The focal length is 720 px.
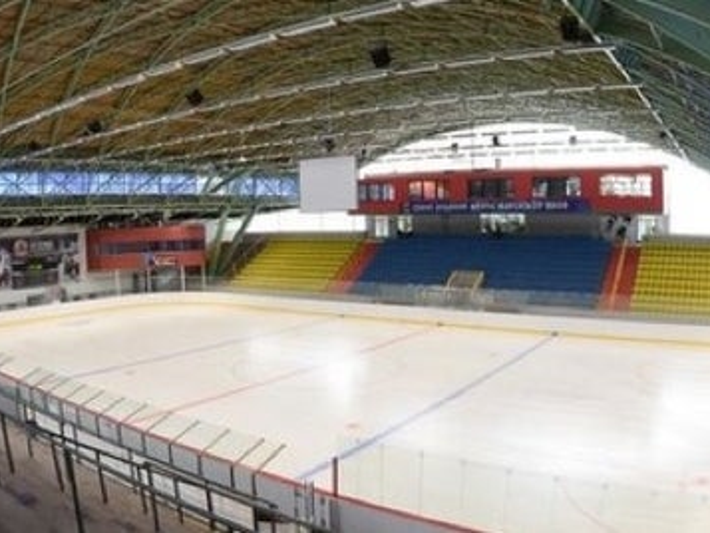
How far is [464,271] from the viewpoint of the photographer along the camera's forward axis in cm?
3415

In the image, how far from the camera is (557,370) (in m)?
20.6

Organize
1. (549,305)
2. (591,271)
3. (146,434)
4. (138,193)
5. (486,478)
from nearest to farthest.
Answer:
(486,478) → (146,434) → (549,305) → (591,271) → (138,193)

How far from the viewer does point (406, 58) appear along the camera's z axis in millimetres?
24420

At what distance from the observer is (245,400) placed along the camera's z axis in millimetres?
17398

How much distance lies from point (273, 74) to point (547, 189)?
48.1ft

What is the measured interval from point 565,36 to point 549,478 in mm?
8325

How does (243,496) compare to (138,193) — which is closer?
(243,496)

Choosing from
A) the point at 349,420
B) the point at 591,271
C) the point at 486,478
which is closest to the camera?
the point at 486,478

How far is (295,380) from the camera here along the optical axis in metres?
19.5

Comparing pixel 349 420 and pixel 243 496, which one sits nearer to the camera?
pixel 243 496

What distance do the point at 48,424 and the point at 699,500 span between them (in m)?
12.0

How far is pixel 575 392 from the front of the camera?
18.1m

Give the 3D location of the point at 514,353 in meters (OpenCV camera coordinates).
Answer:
(5.11, 2.78, 23.29)

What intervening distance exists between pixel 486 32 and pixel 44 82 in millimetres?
13018

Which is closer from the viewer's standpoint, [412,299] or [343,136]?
[412,299]

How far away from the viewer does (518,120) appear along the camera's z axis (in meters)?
40.1

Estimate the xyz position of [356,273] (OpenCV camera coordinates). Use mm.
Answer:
(95, 359, 37168)

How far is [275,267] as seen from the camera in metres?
40.7

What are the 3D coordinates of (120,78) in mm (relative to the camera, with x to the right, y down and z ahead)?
(-7029, -5627, 21443)

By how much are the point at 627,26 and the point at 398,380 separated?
36.0 feet

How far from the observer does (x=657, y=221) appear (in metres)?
35.7

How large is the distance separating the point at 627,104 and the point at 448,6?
11.6 m
